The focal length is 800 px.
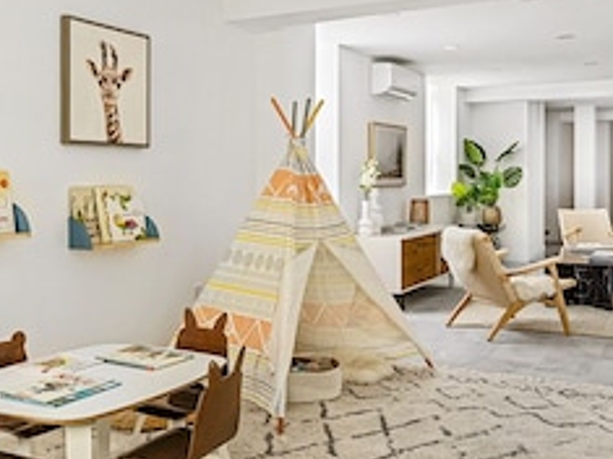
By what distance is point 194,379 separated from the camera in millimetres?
2756

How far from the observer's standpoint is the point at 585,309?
7375mm

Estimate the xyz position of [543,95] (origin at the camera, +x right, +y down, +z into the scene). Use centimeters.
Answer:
(314, -181, 1072)

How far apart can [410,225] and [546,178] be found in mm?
4723

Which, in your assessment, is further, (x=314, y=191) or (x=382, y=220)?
(x=382, y=220)

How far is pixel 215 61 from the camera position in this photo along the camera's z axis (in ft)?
16.5

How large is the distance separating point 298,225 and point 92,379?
71.9 inches

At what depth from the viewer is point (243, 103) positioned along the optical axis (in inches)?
210

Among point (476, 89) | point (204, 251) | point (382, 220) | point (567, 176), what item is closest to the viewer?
point (204, 251)

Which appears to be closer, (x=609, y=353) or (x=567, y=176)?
(x=609, y=353)

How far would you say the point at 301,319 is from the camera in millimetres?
4830

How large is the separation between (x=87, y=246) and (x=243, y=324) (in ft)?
2.92

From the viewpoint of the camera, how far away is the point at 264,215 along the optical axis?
438cm

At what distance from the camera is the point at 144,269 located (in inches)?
176

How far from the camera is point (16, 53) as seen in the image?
357 centimetres

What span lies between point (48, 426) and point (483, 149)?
9.50 meters

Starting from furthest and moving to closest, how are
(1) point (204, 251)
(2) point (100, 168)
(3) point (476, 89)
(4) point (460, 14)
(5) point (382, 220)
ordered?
(3) point (476, 89)
(5) point (382, 220)
(4) point (460, 14)
(1) point (204, 251)
(2) point (100, 168)

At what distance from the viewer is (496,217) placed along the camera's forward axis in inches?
410

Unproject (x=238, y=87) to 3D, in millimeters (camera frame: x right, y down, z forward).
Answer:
(-459, -955, 5270)

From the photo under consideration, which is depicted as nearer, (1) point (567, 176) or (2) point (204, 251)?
(2) point (204, 251)

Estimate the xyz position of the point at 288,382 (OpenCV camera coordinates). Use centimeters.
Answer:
(-11, 81, 433)

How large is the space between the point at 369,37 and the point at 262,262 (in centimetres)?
357

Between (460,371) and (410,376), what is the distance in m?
0.35
